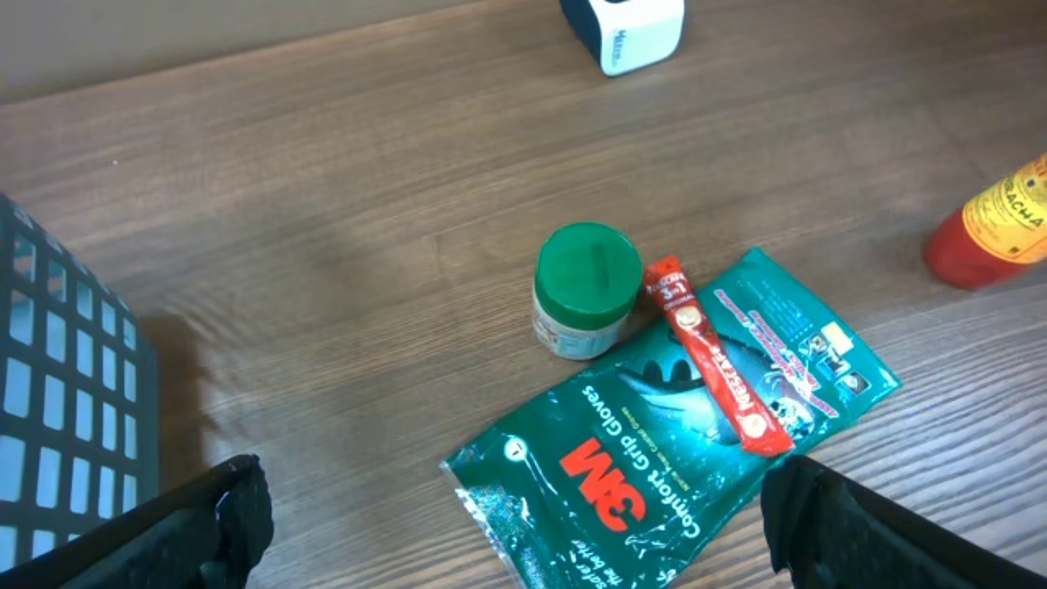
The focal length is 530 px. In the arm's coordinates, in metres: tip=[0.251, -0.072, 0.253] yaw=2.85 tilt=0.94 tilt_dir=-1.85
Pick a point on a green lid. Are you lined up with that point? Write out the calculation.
Green lid: at (586, 275)
Going straight down, the gripper lands at: (526, 545)
Error right in the picture ≈ 0.036 m
Error up in the picture ≈ 0.148 m
Picture right, in the arm's axes = (cos(yaw), sin(yaw)) = (cos(2.85), sin(2.85)) = (-0.958, 0.287)
Picture up, in the arm's axes = (-sin(yaw), cos(yaw)) = (-0.287, -0.958)
Move = error right × picture right + error up × picture up = 0.036 × (-0.958, 0.287) + 0.148 × (-0.287, -0.958) = (-0.077, -0.131) m
New position = tip + move = (0.251, -0.072) + (-0.077, -0.131) = (0.174, -0.203) m
Distance to move = √((-0.077)² + (-0.131)²) = 0.152 m
Lined up (within 0.02 m)? 0.152 ≥ 0.02, so no
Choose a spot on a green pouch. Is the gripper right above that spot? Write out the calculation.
Green pouch: at (609, 475)
Going straight down, the gripper lands at: (526, 545)
Error right in the picture ≈ 0.052 m
Error up in the picture ≈ 0.041 m
Picture right, in the arm's axes = (cos(yaw), sin(yaw)) = (cos(2.85), sin(2.85)) = (-0.958, 0.287)
Picture up, in the arm's axes = (-sin(yaw), cos(yaw)) = (-0.287, -0.958)
Move = error right × picture right + error up × picture up = 0.052 × (-0.958, 0.287) + 0.041 × (-0.287, -0.958) = (-0.062, -0.024) m
New position = tip + move = (0.251, -0.072) + (-0.062, -0.024) = (0.189, -0.096) m
Distance to move = √((-0.062)² + (-0.024)²) = 0.066 m
Lined up (within 0.02 m)? 0.066 ≥ 0.02, so no
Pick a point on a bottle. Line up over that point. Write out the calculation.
Bottle: at (987, 246)
Going straight down, the gripper lands at: (526, 545)
Error right in the picture ≈ 0.326 m
Error up in the picture ≈ 0.192 m
Picture right, in the arm's axes = (cos(yaw), sin(yaw)) = (cos(2.85), sin(2.85)) = (-0.958, 0.287)
Picture up, in the arm's axes = (-sin(yaw), cos(yaw)) = (-0.287, -0.958)
Move = error right × picture right + error up × picture up = 0.326 × (-0.958, 0.287) + 0.192 × (-0.287, -0.958) = (-0.367, -0.090) m
New position = tip + move = (0.251, -0.072) + (-0.367, -0.090) = (-0.116, -0.162) m
Distance to move = √((-0.367)² + (-0.090)²) = 0.378 m
Lined up before moving (within 0.02 m)? 0.378 ≥ 0.02, so no
